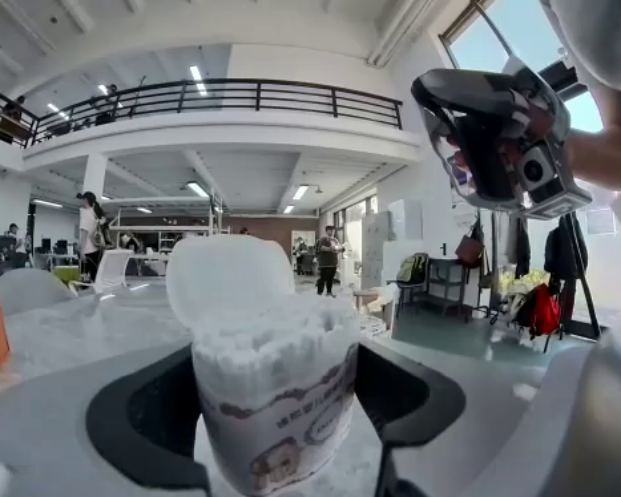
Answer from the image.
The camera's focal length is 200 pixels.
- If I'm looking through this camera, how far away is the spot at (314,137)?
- approximately 8.7 feet
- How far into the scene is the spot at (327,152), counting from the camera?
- approximately 9.4 feet
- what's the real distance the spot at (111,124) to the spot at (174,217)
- approximately 15.2 feet
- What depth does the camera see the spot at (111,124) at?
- approximately 6.0 feet
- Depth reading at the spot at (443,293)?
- approximately 8.8 feet
